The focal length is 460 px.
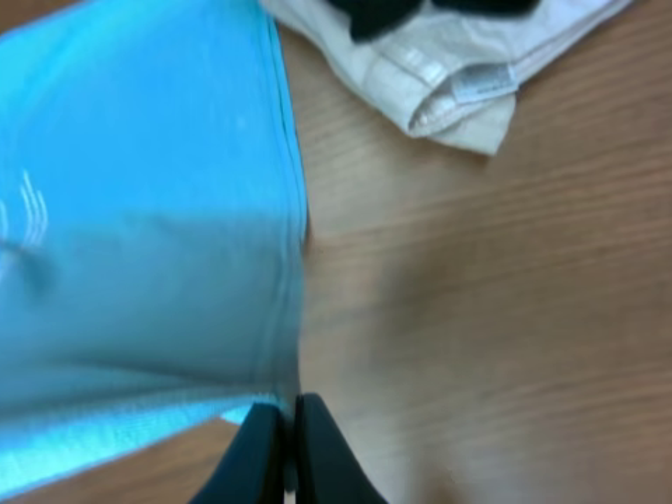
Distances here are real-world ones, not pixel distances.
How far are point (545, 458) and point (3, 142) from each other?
56.5 centimetres

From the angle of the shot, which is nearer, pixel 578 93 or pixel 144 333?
pixel 578 93

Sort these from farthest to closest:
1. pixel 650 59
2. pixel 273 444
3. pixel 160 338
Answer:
1. pixel 160 338
2. pixel 650 59
3. pixel 273 444

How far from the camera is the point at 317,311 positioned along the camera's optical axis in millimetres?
399

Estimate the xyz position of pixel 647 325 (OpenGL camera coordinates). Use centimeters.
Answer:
(23.9, -5.7, -37.4)

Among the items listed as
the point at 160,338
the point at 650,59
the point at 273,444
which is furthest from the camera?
the point at 160,338

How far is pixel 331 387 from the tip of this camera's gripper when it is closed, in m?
0.322

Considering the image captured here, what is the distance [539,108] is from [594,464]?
0.947 ft

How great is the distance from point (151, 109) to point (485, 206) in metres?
0.298

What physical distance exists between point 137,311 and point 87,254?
0.245 ft

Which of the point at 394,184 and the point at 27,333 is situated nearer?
the point at 394,184

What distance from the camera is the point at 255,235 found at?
1.312ft

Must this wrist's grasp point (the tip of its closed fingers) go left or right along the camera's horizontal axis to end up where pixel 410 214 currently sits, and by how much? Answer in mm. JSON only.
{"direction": "right", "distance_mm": 71}

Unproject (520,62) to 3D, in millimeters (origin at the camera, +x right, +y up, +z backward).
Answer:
(111, 115, -286)

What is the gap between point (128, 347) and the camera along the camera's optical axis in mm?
409

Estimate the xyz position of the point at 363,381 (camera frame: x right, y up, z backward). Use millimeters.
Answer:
(23, -113, -401)

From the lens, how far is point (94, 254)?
41.1 centimetres

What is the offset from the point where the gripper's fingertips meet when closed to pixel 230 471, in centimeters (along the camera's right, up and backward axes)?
(-0.4, 0.5, 3.5)

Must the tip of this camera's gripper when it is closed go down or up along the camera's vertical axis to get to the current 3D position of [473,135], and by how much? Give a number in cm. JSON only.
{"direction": "up", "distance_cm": 11.3}

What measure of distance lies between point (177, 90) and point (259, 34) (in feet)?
0.285

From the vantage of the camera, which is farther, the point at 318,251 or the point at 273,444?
the point at 318,251

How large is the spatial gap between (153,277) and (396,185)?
23.6 cm

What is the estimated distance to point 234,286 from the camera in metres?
0.408

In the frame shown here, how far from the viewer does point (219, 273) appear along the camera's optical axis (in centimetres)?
40.7

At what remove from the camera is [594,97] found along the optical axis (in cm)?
35.7

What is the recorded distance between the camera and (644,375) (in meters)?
0.379

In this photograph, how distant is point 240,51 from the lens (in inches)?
14.98
